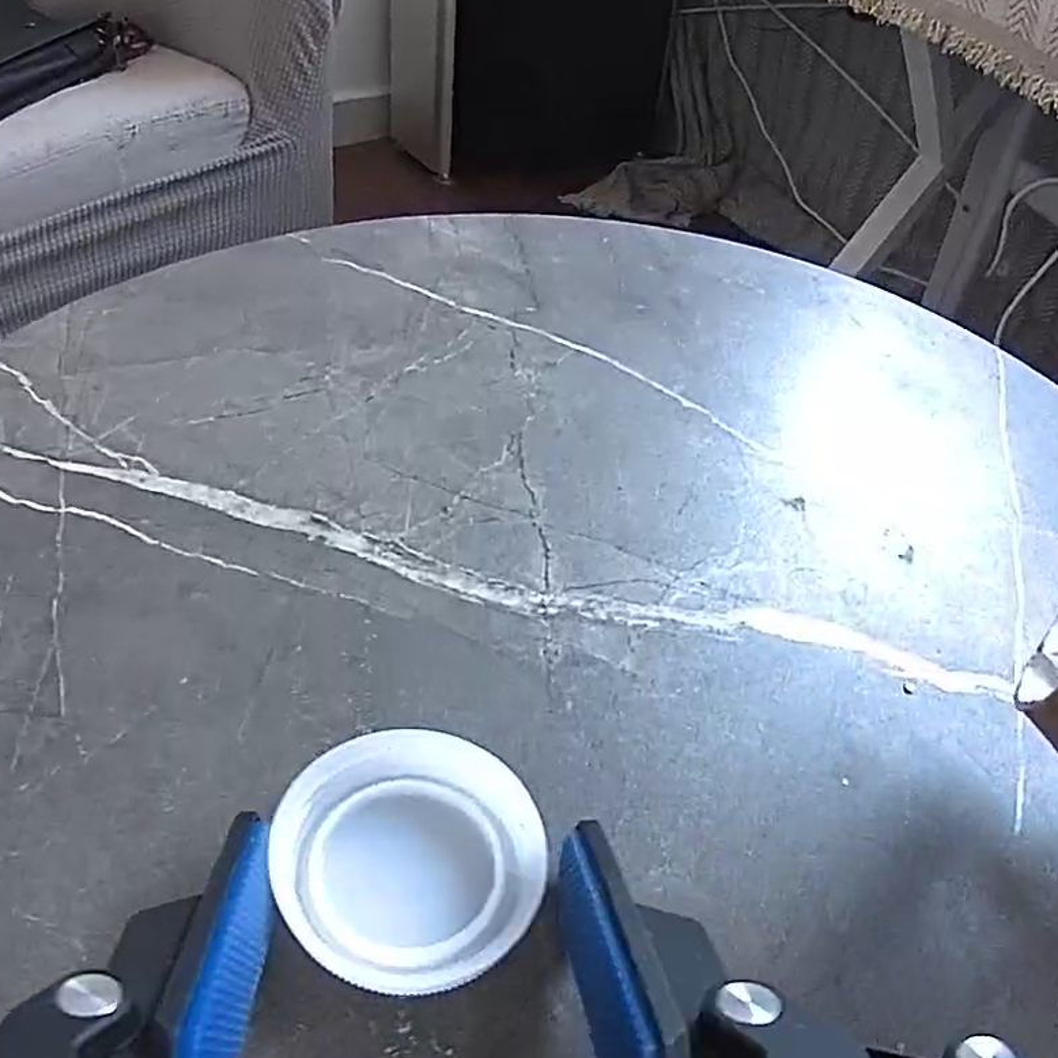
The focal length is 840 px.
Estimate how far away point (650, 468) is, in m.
0.180
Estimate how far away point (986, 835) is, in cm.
12.8
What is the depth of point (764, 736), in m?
0.142
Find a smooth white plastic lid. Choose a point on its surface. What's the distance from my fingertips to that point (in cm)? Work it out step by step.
Where the fingertips would meet: pixel (412, 847), depth ~ 13.1 cm
Smooth white plastic lid: pixel (410, 876), depth ~ 12.1 cm
Forward = object depth - fingertip depth = 12.1 - 13.1 = -1.0 cm
Right of the fingertips ~ 0.0 cm
Down from the fingertips ~ 0.2 cm
Straight-line distance = sqrt(forward**2 + right**2 + down**2) = sqrt((-1.0)**2 + 0.0**2 + 0.2**2) = 1.0 cm
